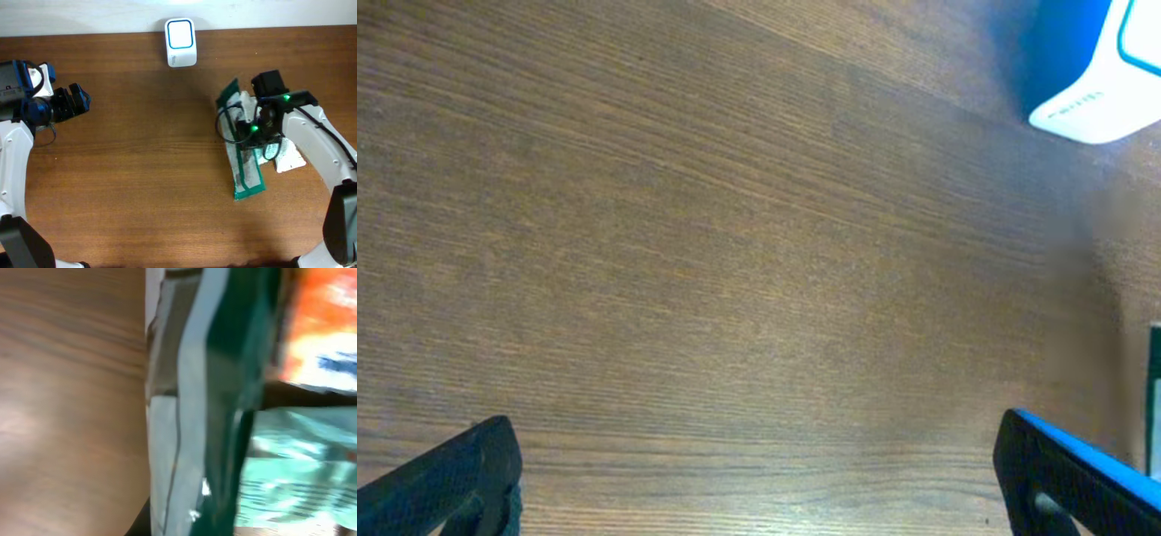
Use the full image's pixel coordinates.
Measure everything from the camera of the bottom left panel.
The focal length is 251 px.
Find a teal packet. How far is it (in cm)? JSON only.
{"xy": [310, 476], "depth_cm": 13.0}
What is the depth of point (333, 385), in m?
0.123
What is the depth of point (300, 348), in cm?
12.2
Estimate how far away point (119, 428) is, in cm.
19.1
